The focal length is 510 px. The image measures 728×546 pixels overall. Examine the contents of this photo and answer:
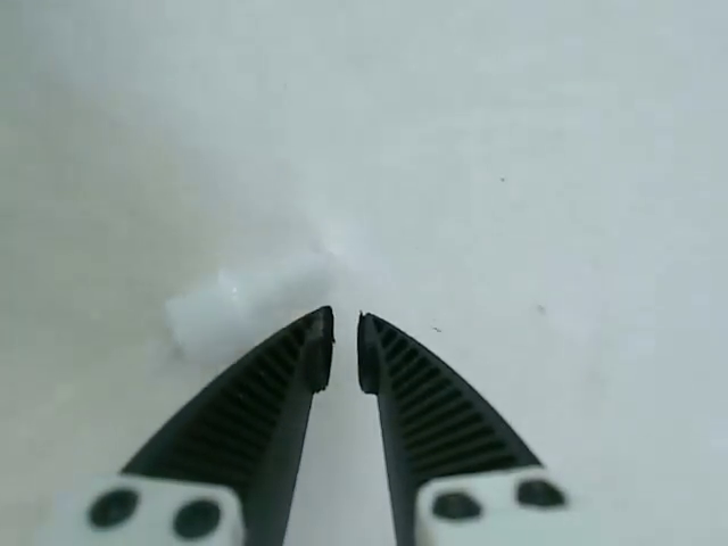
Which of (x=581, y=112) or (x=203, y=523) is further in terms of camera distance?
(x=581, y=112)

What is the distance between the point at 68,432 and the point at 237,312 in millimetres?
65

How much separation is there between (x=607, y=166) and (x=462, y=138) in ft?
0.143

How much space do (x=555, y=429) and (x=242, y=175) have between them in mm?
124

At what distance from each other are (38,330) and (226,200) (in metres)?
0.066

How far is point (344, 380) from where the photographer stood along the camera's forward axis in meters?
0.158

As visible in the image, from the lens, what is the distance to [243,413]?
0.098 m

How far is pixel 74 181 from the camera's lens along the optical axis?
137mm

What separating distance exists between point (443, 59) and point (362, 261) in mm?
59

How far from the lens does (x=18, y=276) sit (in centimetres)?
14.1

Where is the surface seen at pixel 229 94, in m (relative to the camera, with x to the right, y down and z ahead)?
(-0.038, -0.046, 0.134)

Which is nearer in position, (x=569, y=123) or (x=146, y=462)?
(x=146, y=462)

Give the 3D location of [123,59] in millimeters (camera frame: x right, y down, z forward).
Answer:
(-64, -54, 130)

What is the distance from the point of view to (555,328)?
158 millimetres

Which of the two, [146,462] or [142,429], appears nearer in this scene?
[146,462]

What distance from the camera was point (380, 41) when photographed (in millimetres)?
135

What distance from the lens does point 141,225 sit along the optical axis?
143 mm

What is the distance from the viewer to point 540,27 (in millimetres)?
135

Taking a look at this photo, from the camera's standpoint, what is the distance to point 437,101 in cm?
13.8

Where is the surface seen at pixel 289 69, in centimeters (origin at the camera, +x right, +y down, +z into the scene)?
(-2.2, -5.3, 13.5)
